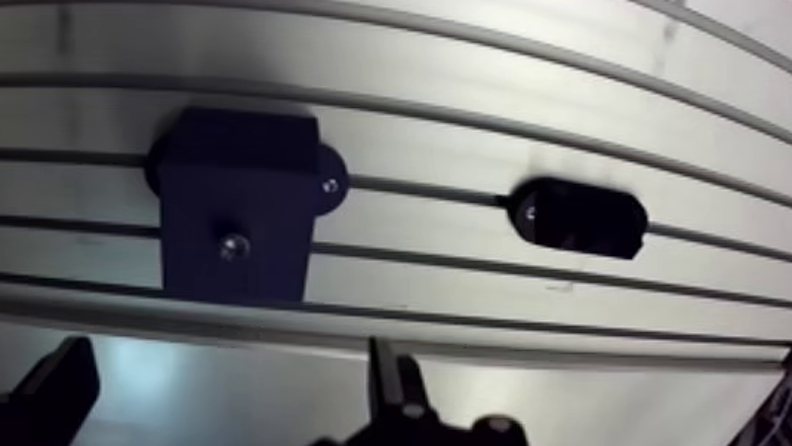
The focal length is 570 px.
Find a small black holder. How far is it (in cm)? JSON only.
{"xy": [245, 175], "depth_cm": 25.1}
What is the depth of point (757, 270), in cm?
38.8
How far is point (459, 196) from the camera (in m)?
0.348
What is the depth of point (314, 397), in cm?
43.5
